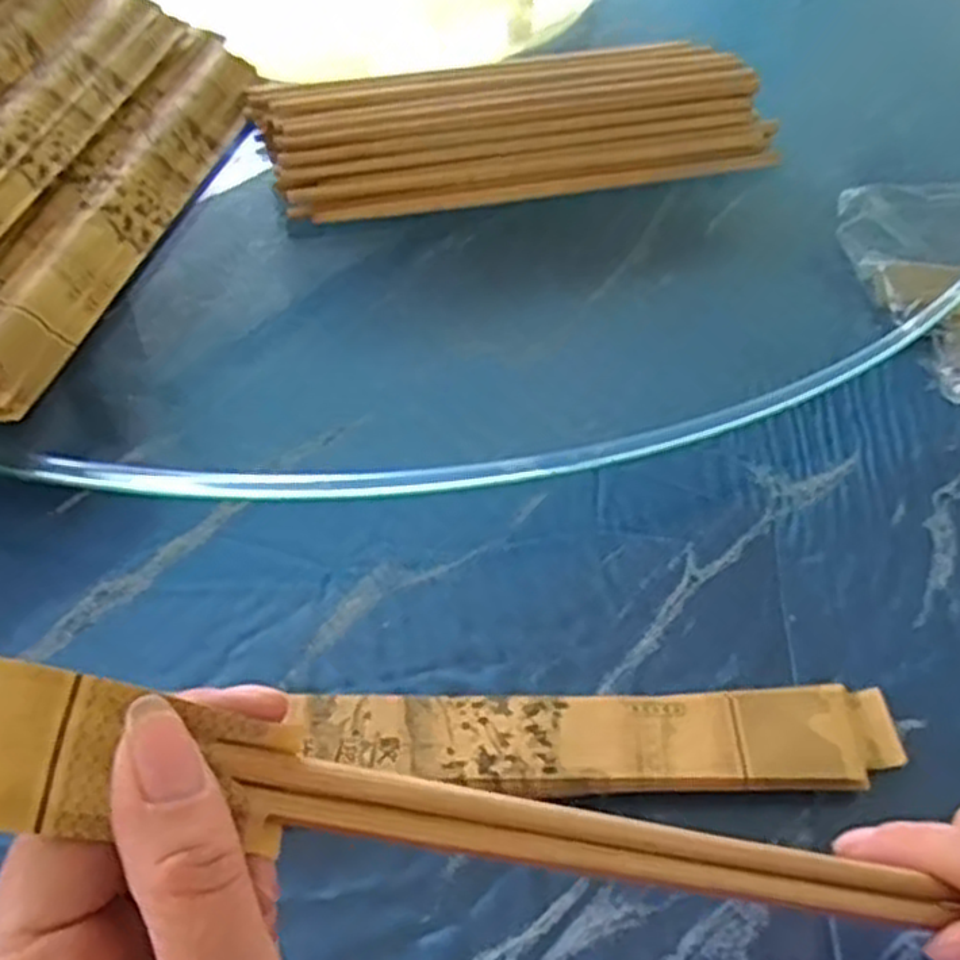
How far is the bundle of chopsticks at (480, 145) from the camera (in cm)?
49.4
